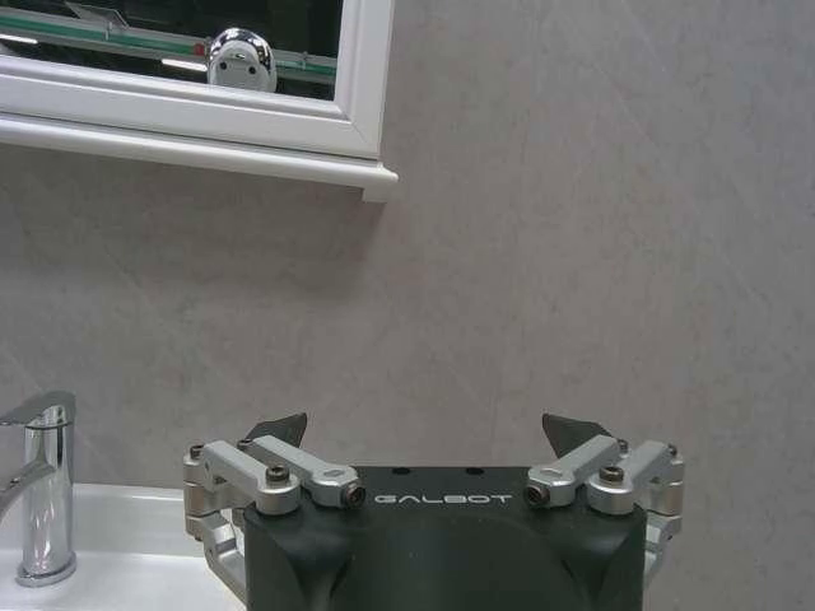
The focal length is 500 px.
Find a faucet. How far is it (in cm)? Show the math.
Pixel: (43, 483)
Opposite edges: (37, 395), (38, 586)
Span in the image = sqrt((38 - 37)**2 + (586 - 395)**2) = 191 px
True span ~ 18.8 cm
Distance from the camera = focal length * true span / span in the image = 500 * 18.8 / 191 = 49.2 cm
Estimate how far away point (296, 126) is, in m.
0.45
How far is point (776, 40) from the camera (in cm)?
58.7
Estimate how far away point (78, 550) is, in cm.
53.4
